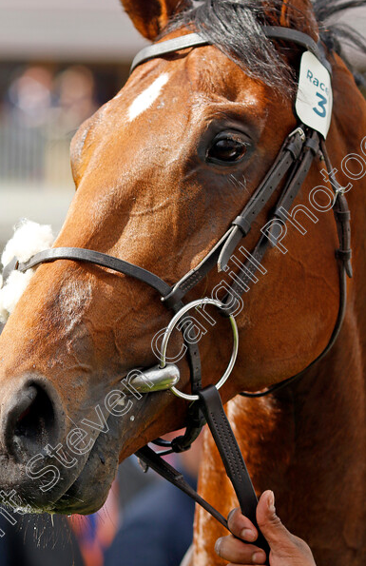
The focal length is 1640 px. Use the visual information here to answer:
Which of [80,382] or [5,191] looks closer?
[80,382]

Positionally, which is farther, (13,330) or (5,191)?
(5,191)

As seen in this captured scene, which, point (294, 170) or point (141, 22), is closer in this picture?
point (294, 170)

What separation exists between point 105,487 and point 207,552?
3.88 ft

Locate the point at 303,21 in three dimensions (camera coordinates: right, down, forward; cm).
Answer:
(34, -73, 458)

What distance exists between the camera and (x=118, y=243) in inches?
152

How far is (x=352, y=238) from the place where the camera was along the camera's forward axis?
4.65m

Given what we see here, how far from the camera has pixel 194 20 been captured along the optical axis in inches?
183

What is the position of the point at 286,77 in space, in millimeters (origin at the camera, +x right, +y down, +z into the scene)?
(277, -549, 4372)

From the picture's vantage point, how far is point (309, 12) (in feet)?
15.2

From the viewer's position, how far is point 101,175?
403 centimetres

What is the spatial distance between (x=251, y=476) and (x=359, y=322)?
54 cm

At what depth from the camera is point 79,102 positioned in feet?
108

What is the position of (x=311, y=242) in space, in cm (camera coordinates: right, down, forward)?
(34, -11, 436)

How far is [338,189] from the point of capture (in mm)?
4473

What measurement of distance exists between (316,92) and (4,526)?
4836mm

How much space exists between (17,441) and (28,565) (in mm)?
5677

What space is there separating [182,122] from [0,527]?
4802 millimetres

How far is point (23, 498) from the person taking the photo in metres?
3.49

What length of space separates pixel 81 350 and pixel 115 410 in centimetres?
17

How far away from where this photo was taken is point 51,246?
4.01 m

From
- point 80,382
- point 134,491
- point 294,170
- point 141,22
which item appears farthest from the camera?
point 134,491

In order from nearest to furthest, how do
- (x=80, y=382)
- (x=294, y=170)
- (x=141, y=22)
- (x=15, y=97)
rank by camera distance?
(x=80, y=382) < (x=294, y=170) < (x=141, y=22) < (x=15, y=97)
